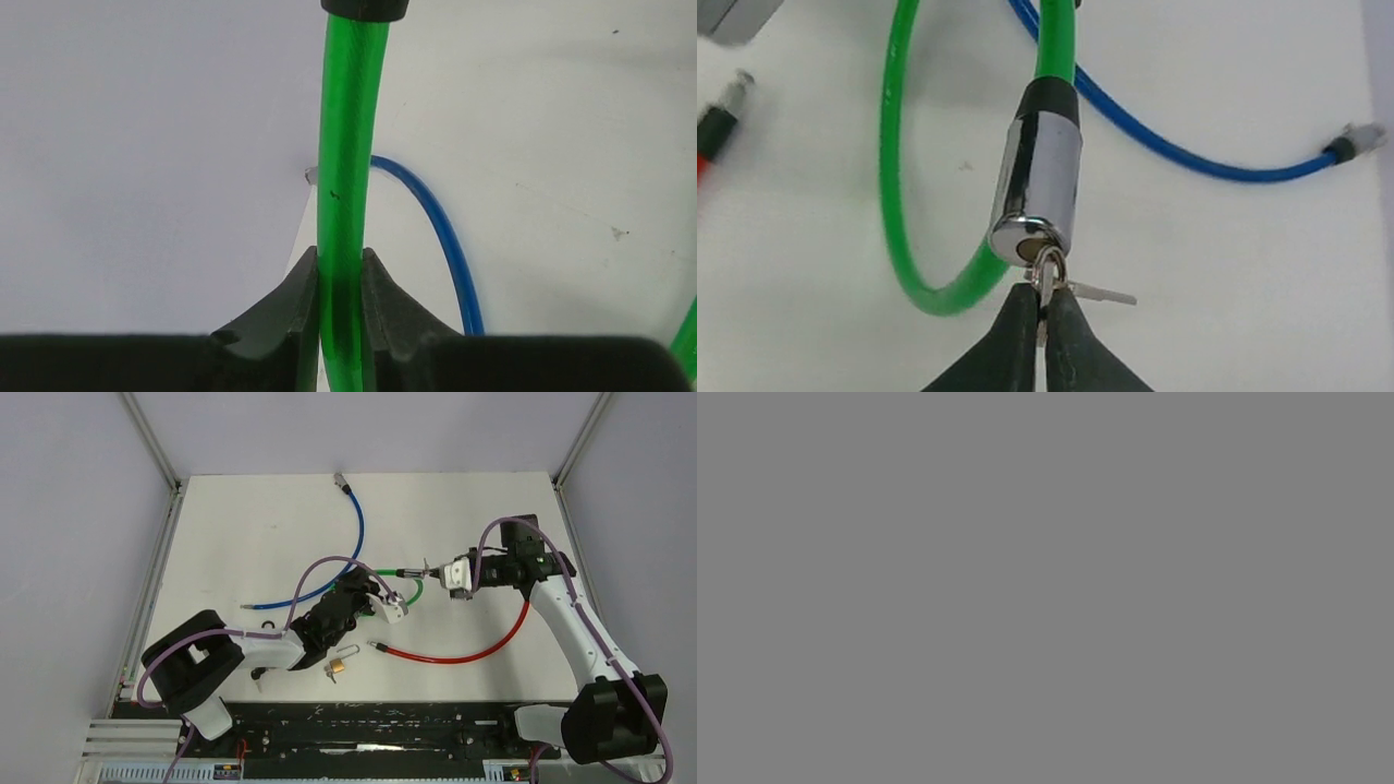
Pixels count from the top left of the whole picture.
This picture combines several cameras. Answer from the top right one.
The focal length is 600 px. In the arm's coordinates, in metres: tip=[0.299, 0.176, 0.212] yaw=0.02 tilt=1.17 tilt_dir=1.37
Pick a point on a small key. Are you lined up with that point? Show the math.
Small key: at (1044, 272)
Going straight down, the gripper lands at: (871, 344)
Offset right in the image: about -0.002 m
Offset up in the image: about 0.007 m
Image right, in the arm's axes = (cos(yaw), sin(yaw)) = (cos(0.02), sin(0.02)) = (1.000, 0.020)
Image up, in the arm's axes = (-sin(yaw), cos(yaw)) = (-0.020, 1.000)
Move = offset right * image right + offset up * image up = -0.002 * (1.000, 0.020) + 0.007 * (-0.020, 1.000) = (-0.002, 0.007) m
Goal = tip + move = (0.299, 0.176) + (-0.002, 0.007) = (0.297, 0.183) m
Length of the move = sqrt((-0.002)^2 + 0.007^2) = 0.007 m
Lined up (within 0.02 m)? 0.007 < 0.02, so yes
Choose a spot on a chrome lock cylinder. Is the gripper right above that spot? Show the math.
Chrome lock cylinder: at (1040, 182)
Going straight down, the gripper lands at: (871, 344)
Offset right in the image: about -0.001 m
Offset up in the image: about 0.031 m
Image right, in the arm's axes = (cos(yaw), sin(yaw)) = (cos(0.02), sin(0.02)) = (1.000, 0.020)
Image up, in the arm's axes = (-sin(yaw), cos(yaw)) = (-0.020, 1.000)
Move = offset right * image right + offset up * image up = -0.001 * (1.000, 0.020) + 0.031 * (-0.020, 1.000) = (-0.002, 0.031) m
Goal = tip + move = (0.299, 0.176) + (-0.002, 0.031) = (0.297, 0.207) m
Length of the move = sqrt((-0.002)^2 + 0.031^2) = 0.031 m
Lined up (within 0.02 m)? 0.031 >= 0.02, so no
